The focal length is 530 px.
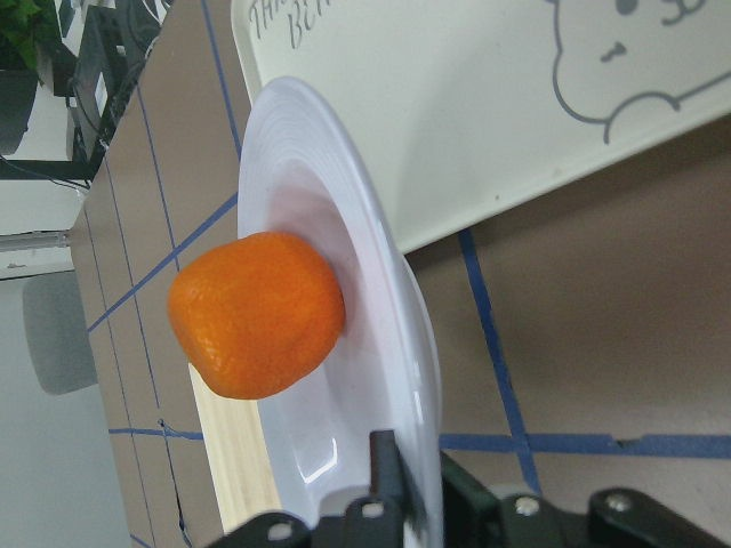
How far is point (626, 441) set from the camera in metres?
0.236

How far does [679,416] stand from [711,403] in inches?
0.57

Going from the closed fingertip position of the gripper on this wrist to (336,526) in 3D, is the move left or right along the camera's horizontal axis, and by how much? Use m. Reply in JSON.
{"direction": "left", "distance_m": 0.019}

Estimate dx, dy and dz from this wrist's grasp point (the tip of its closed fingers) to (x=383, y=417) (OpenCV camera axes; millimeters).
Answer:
(-6, -1, 52)

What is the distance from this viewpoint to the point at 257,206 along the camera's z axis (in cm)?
25.8

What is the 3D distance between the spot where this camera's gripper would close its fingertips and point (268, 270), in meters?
0.098

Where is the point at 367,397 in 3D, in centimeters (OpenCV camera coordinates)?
(-0.2, 5.4, 22.2)

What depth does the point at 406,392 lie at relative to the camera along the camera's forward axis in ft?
0.416

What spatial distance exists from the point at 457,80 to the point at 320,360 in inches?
6.51

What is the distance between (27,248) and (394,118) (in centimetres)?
115.3

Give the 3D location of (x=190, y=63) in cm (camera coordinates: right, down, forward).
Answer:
(-19.4, -22.0, 56.1)

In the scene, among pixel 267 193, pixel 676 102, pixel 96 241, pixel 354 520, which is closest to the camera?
pixel 354 520

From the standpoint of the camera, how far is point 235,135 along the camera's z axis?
19.84 inches

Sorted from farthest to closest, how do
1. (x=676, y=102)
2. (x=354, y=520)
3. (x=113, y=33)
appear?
1. (x=113, y=33)
2. (x=676, y=102)
3. (x=354, y=520)

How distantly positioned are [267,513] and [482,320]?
7.92 inches

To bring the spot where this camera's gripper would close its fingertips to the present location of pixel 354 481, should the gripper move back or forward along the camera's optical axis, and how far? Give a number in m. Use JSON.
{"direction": "forward", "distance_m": 0.080}

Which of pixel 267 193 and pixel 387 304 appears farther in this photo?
pixel 267 193

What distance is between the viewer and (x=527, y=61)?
0.249m

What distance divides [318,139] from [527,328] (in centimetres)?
15.3

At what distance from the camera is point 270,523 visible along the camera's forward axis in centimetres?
10.5

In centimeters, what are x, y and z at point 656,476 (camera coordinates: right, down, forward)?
(12.2, 8.9, 22.6)

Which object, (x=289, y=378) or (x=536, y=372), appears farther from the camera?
(x=536, y=372)

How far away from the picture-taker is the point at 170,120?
2.057 ft

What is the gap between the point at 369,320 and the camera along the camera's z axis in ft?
0.688

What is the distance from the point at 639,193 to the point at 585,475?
137 millimetres

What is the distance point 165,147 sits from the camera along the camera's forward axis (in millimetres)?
658

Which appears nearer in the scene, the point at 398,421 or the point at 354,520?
the point at 354,520
